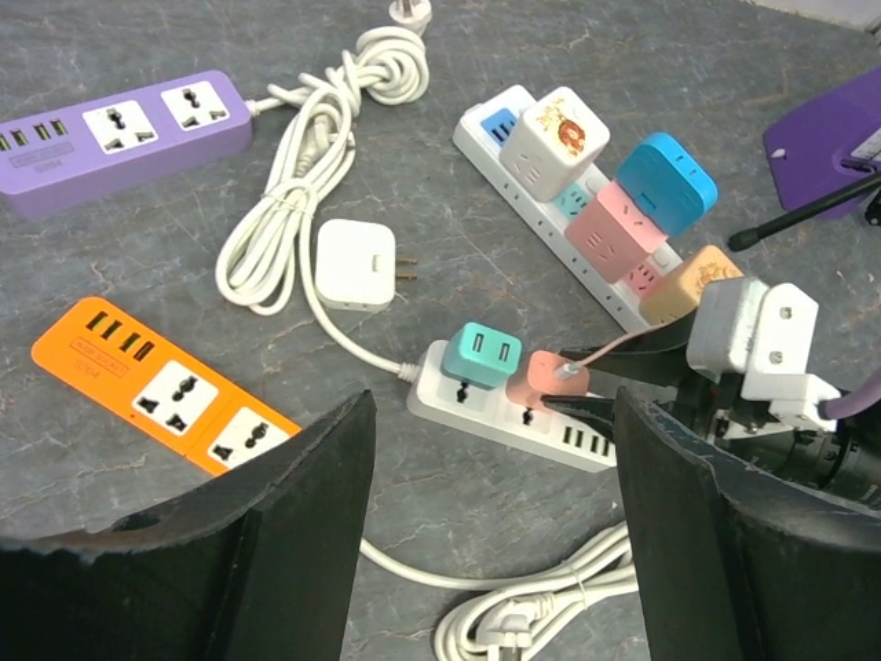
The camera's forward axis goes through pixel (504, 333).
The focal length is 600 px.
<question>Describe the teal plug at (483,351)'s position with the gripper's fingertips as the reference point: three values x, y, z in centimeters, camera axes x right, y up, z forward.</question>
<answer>-1.0, 0.7, 22.0</answer>
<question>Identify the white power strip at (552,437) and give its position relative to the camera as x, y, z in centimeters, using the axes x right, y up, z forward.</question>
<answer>3.4, -7.2, 41.6</answer>
